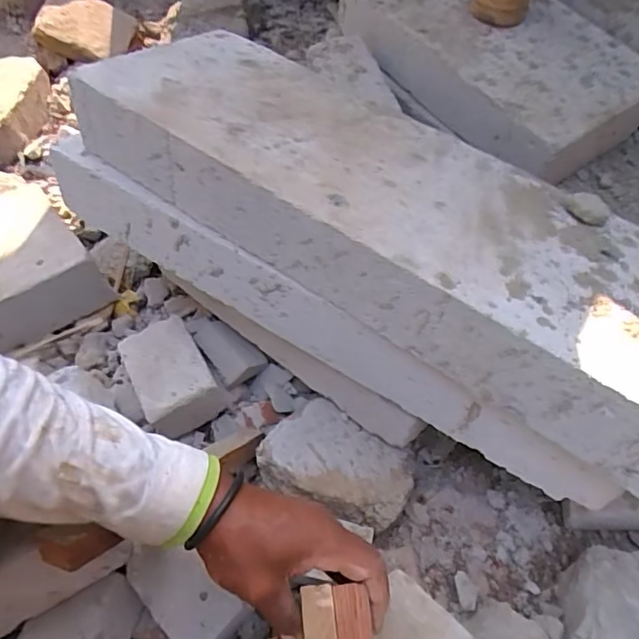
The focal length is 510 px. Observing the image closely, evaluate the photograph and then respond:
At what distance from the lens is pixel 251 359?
59.4cm

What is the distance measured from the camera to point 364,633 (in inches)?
12.03

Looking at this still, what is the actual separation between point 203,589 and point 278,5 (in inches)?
44.99

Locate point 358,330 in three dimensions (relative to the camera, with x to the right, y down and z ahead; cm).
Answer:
(3.3, 1.0, 43.3)

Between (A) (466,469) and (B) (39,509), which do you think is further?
(A) (466,469)

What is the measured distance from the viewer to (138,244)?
0.56 meters

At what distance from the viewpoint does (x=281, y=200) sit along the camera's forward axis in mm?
403

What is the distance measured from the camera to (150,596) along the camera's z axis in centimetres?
42.8

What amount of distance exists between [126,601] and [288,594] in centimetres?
20.7

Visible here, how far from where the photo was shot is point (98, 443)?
316 millimetres

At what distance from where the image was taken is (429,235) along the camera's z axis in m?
0.39

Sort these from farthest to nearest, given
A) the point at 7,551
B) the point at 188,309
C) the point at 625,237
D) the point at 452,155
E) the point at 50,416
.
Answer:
the point at 188,309 → the point at 452,155 → the point at 625,237 → the point at 7,551 → the point at 50,416

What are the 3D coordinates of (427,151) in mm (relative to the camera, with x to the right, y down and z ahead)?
(100, -154, 478)

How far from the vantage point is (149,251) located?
1.813 feet

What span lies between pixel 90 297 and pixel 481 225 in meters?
0.47

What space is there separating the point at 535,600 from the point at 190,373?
0.41 m

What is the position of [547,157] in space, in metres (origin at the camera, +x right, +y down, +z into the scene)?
(0.254, -0.178, 0.569)

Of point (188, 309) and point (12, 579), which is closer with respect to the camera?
point (12, 579)

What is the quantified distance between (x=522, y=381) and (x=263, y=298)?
9.56 inches

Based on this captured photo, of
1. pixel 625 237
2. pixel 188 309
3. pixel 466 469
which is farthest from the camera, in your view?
pixel 188 309

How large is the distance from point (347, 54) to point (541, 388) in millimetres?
531

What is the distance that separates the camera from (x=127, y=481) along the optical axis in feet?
1.03

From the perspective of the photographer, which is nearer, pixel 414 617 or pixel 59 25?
pixel 414 617
